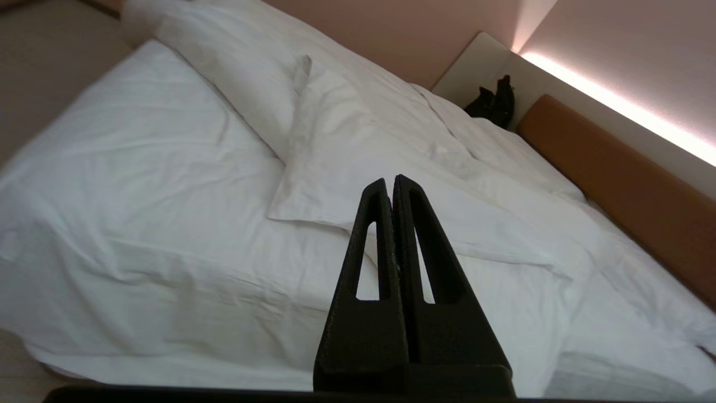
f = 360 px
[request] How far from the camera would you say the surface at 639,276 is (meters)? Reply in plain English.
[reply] Somewhere near 1.24m.
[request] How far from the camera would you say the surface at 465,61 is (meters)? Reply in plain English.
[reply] Somewhere near 2.79m.
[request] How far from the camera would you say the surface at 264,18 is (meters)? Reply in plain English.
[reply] Somewhere near 1.48m.
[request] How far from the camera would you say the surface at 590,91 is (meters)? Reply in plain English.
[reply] Somewhere near 2.26m.
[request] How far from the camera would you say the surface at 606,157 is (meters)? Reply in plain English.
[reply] Somewhere near 1.86m.
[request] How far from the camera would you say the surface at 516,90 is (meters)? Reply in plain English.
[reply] Somewhere near 2.65m.
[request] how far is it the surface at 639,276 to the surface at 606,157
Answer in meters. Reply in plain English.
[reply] Around 0.84m, point to point.
